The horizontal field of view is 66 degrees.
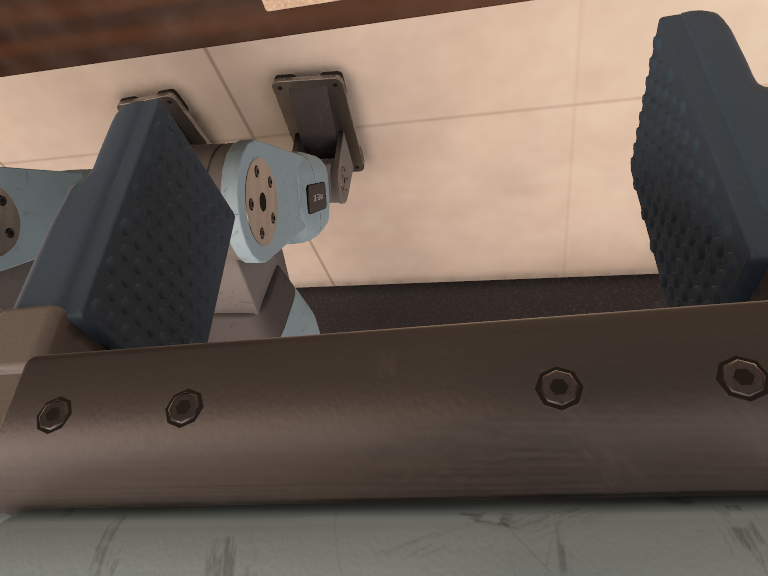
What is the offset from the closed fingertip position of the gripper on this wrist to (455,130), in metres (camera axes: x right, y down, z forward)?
(0.127, -0.258, 0.964)

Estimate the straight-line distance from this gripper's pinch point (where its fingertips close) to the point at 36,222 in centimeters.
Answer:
79.2

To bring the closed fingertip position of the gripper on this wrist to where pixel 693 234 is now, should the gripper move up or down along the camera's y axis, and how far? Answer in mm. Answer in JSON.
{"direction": "down", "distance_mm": 24}

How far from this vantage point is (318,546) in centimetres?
5.8

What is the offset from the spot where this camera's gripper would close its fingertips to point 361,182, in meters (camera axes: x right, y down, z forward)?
(-0.052, -0.188, 1.112)

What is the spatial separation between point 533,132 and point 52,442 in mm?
1097

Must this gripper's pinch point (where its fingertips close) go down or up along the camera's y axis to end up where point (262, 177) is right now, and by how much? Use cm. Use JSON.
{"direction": "up", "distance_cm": 8.5}

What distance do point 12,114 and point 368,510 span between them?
1368 mm

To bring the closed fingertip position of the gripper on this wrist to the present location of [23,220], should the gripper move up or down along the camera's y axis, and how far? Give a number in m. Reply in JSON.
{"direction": "up", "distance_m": 0.053}

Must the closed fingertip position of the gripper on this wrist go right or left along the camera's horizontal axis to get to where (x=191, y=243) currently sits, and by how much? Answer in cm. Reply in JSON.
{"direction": "left", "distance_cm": 4.7}

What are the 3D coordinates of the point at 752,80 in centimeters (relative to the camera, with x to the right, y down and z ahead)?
(5.6, -3.2, 9.0)

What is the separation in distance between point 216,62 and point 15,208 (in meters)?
0.429

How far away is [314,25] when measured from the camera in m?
0.443

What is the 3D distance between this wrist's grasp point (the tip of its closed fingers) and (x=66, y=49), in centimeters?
47.2

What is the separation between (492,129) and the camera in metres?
1.081

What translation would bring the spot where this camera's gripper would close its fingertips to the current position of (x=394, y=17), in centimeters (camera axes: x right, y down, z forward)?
(0.3, -16.5, 30.5)

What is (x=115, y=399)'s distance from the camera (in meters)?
0.073

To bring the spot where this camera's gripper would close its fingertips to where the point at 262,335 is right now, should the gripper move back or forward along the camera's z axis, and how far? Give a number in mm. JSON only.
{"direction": "forward", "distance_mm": 558}

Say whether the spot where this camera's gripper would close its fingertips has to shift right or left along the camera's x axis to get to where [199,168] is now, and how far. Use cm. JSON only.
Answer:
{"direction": "left", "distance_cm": 4.6}

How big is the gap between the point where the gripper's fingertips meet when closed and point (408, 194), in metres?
1.144
